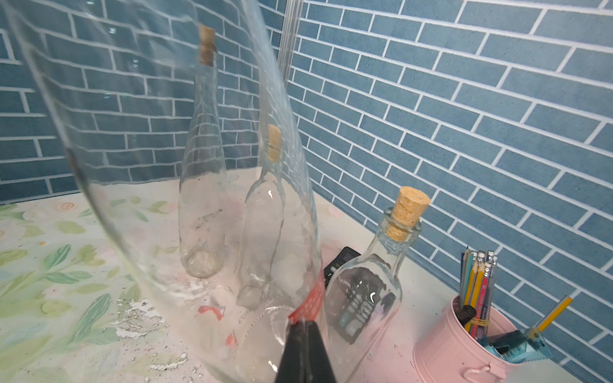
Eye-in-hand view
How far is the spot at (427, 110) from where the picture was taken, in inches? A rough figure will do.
22in
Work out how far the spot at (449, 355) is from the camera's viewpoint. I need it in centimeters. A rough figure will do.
33cm
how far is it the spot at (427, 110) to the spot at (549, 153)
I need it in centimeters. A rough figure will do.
22cm
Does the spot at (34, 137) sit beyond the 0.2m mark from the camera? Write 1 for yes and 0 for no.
1
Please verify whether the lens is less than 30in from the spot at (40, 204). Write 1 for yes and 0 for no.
1
